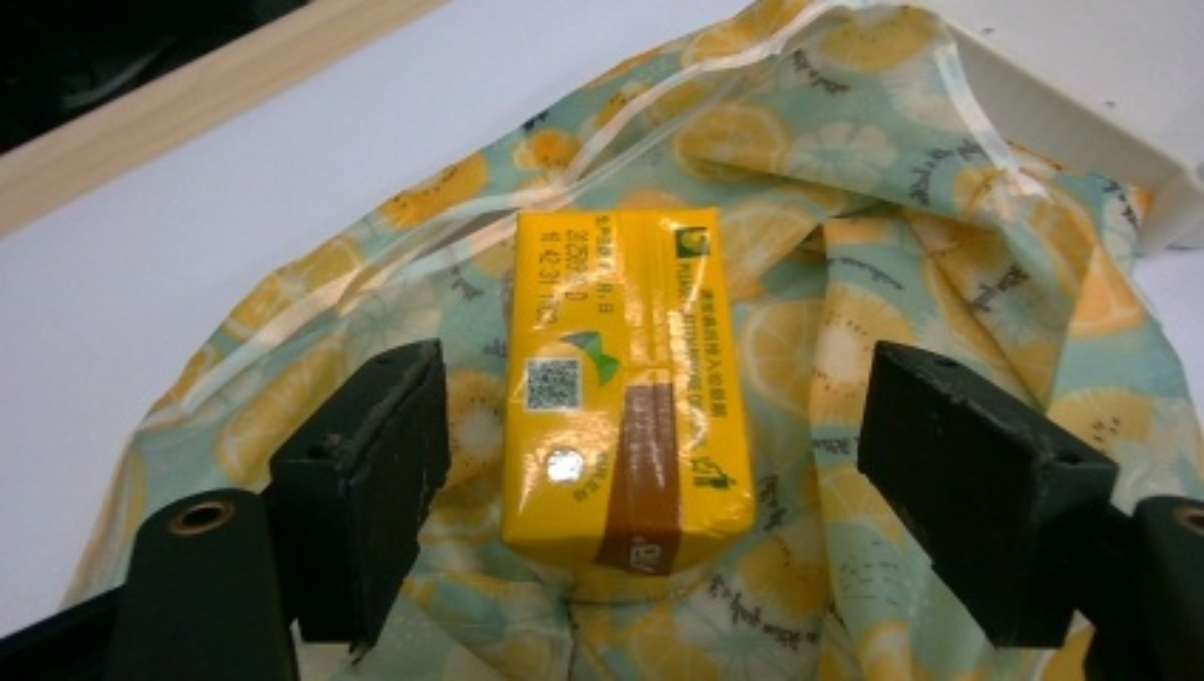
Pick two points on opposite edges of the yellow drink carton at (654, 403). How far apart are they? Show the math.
Actual size ≈ 4.0 cm
Opposite edges: (507, 406), (743, 402)
Size in the image = sqrt((743 - 507)^2 + (406 - 402)^2) = 236 px
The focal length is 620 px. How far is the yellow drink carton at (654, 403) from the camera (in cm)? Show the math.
Distance = focal length * actual size / size in the image = 620 * 4.0 / 236 = 10.5 cm
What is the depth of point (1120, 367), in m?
0.160
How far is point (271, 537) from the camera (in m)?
0.062
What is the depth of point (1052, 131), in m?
0.237
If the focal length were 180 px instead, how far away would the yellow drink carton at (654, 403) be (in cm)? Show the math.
Distance = focal length * actual size / size in the image = 180 * 4.0 / 236 = 3.1 cm
